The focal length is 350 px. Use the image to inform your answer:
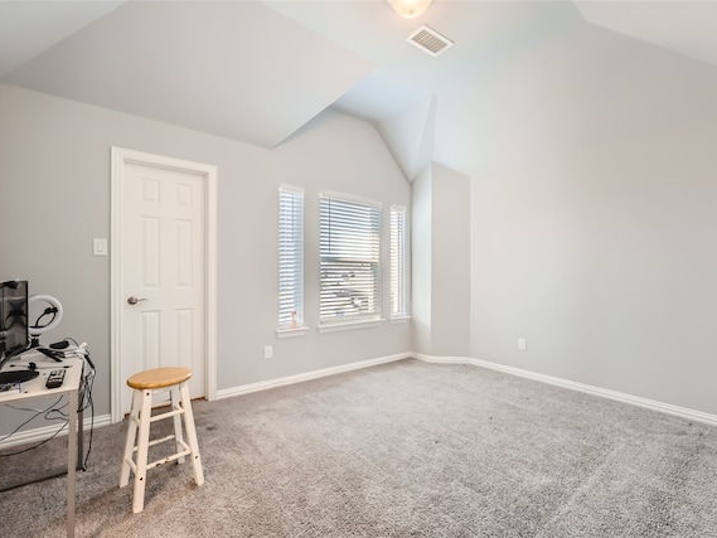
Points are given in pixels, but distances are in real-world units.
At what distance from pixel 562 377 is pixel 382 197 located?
2844mm

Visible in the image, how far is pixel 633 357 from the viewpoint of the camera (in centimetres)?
310

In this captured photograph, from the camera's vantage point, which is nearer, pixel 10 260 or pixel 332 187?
pixel 10 260

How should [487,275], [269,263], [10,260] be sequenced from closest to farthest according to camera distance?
1. [10,260]
2. [269,263]
3. [487,275]

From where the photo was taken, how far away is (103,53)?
7.65ft

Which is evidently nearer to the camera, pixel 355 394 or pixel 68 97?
pixel 68 97

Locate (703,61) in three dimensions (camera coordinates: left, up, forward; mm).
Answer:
(-2381, 1432, 2375)

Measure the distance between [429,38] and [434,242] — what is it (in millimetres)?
2338

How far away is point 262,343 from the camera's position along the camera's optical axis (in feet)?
11.4

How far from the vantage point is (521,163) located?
12.7 feet

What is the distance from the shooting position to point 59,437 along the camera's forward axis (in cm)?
251

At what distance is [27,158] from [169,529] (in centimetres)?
251

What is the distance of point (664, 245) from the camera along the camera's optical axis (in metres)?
2.91

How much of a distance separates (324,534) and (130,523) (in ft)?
2.94

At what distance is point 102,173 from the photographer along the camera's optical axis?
105 inches

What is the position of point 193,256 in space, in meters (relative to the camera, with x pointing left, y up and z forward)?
(1.45, 0.11, 3.15)

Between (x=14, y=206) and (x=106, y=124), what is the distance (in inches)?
32.7

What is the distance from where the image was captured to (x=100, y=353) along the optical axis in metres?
2.67

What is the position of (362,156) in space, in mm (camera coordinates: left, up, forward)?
(-54, 1349, 4250)

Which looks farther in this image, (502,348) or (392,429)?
(502,348)

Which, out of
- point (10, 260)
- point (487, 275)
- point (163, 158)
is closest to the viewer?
point (10, 260)

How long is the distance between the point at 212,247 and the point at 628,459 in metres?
3.43

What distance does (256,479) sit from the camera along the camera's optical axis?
1.98m
